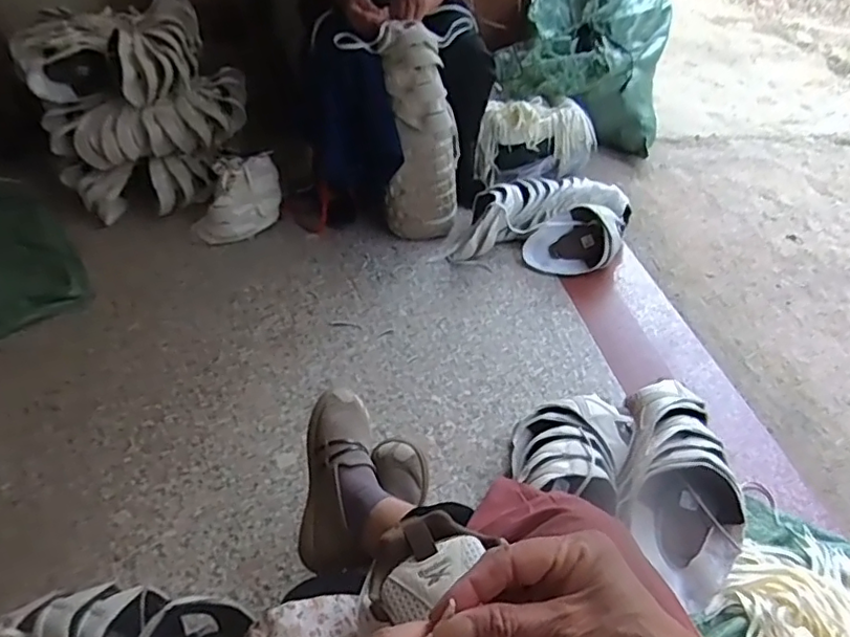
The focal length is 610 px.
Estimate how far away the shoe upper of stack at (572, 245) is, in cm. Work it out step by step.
Opposite edges: (521, 258), (624, 223)
Actual size ~ 25.3 cm
Apparent size = sqrt((624 - 521)**2 + (258 - 223)**2) = 109 px
Depth = focal length * actual size / apparent size = 610 * 25.3 / 109 = 141.6 cm
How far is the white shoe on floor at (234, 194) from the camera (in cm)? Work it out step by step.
Opposite edges: (235, 156), (235, 243)
Actual size ~ 21.1 cm
Apparent size = 243 - 156 = 87 px
Depth = focal length * actual size / apparent size = 610 * 21.1 / 87 = 147.9 cm
